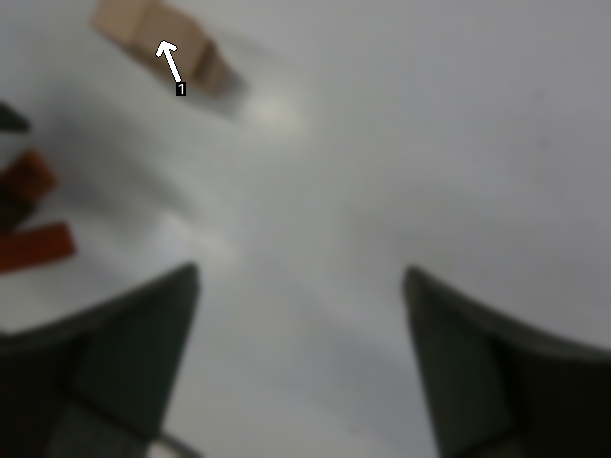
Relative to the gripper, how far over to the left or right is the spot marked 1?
0.088 meters to the left
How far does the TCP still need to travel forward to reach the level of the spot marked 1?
0.151 meters
